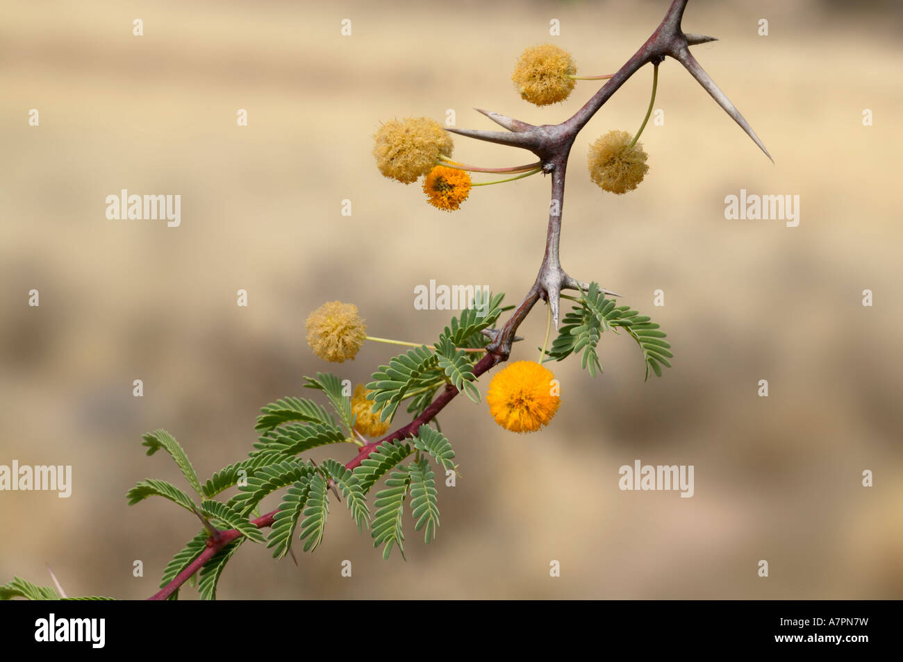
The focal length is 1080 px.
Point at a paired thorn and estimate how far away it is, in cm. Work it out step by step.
Position in the image: (717, 94)
Edge pixels: (678, 50), (774, 162)
Size in the image = √((774 − 678)² + (162 − 50)²) = 148 px
True size ≈ 2.3 cm
Depth = focal length × true size / size in the image = 1080 × 2.3 / 148 = 16.8 cm
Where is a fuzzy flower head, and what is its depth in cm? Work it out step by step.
Position in the image: (410, 148)
Edge pixels: (376, 159), (449, 135)
Size in the image = √((449 − 376)² + (159 − 135)²) = 77 px
True size ≈ 1.1 cm
Depth = focal length × true size / size in the image = 1080 × 1.1 / 77 = 15.4 cm
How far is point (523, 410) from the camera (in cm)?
15.0
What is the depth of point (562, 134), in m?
0.167
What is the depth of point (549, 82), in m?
0.166
